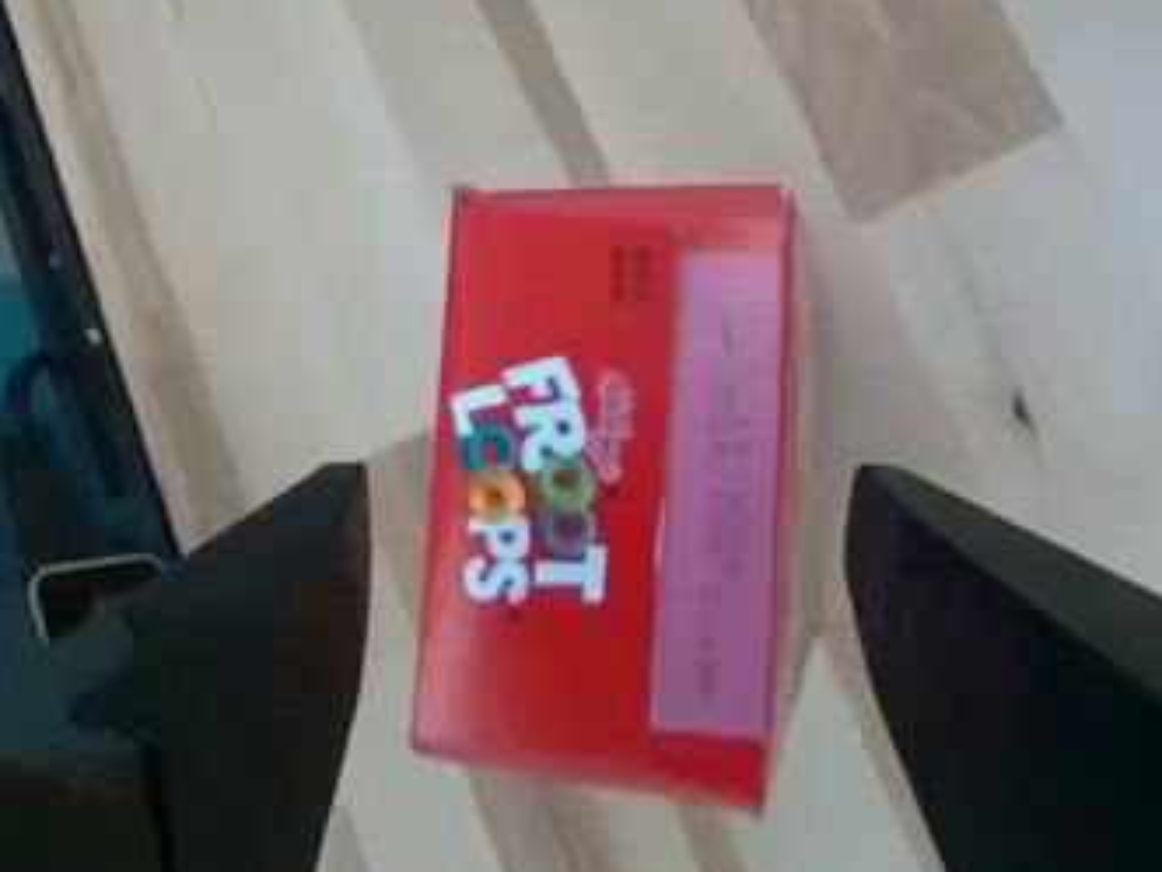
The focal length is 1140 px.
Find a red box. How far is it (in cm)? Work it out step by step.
Location: (617, 618)
Edges: (604, 782), (647, 192)
Size in pixels = sqrt((647 - 604)**2 + (782 - 192)**2) = 592 px
Real size ~ 6.9 cm
Distance = focal length * real size / size in pixels = 1140 * 6.9 / 592 = 13.3 cm
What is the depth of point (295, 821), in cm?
8.2
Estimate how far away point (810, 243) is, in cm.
24.8
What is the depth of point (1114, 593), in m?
0.078
